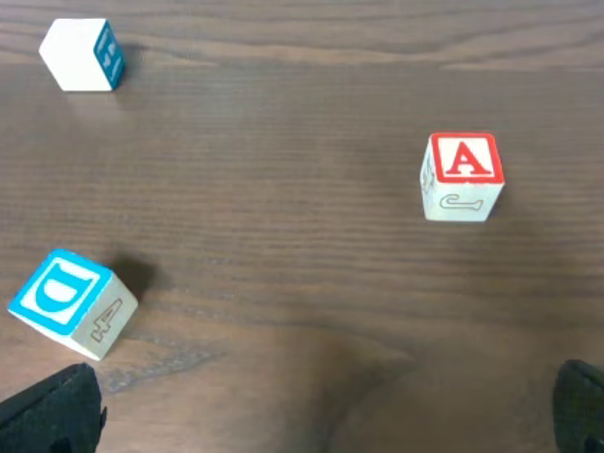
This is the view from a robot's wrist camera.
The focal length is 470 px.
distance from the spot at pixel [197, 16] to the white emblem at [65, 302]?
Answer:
It's about 22.3 centimeters.
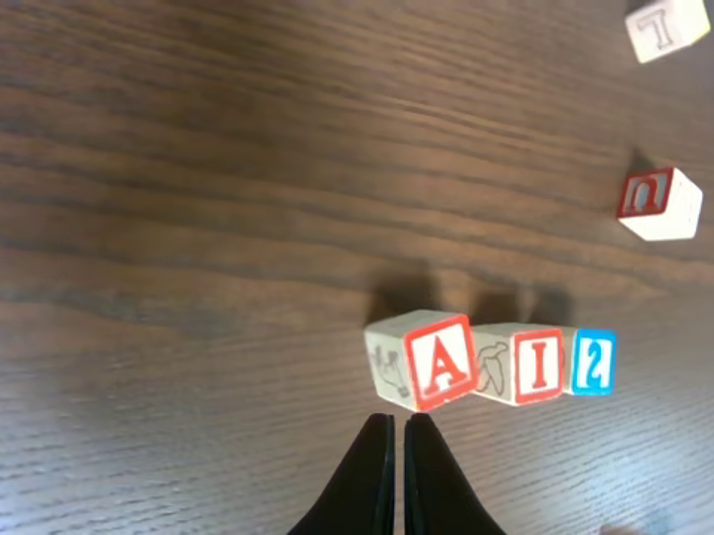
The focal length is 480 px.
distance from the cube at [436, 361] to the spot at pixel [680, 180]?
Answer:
It's about 18.4 centimeters.
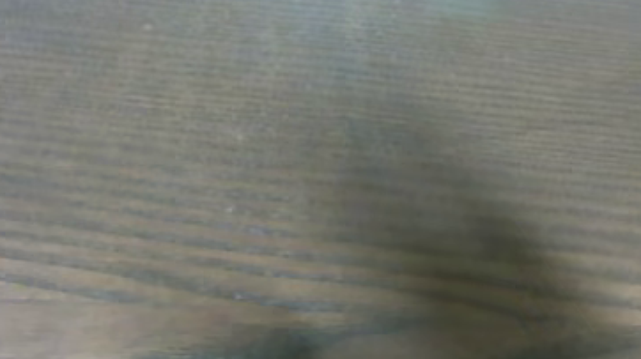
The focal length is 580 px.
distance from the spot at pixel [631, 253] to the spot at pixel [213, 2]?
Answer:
It's about 19.8 centimeters.
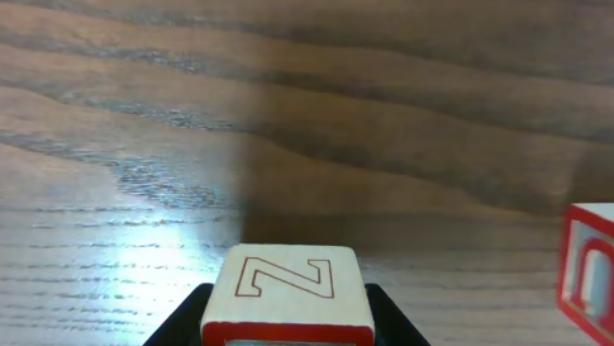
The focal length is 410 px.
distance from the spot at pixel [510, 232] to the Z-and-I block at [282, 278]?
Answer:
It's about 6.5 centimeters.
